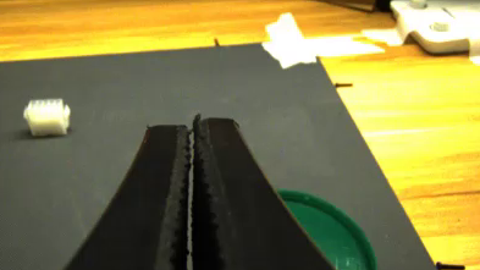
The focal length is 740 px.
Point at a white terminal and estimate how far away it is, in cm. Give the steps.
Position in the image: (47, 116)
Opposite edges: (26, 118), (69, 116)
Span in the image = √((69 - 26)² + (118 - 116)²) = 43 px
Real span ≈ 2.6 cm
Distance from the camera = focal length · real span / span in the image = 740 · 2.6 / 43 = 44.7 cm
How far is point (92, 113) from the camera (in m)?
0.495
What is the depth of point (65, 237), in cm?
39.5
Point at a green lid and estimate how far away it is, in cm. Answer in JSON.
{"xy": [340, 238], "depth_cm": 37.3}
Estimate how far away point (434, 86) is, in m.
0.503
